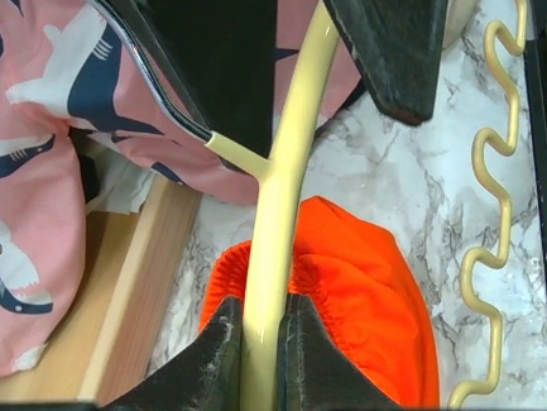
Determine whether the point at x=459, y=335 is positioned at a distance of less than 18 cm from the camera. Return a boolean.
False

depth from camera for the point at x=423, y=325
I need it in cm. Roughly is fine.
The point at x=423, y=325 sits about 35 cm away.

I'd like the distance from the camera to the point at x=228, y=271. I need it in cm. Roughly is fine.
Approximately 35 cm.

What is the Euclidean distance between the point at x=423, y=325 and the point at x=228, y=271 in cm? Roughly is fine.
Close to 13 cm.

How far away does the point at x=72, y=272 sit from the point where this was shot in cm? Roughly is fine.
Approximately 43 cm.

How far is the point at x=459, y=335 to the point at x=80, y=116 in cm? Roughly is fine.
roughly 29 cm

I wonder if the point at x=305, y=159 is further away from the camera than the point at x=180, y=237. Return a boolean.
False

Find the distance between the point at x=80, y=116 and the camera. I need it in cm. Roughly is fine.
Depth: 36 cm.

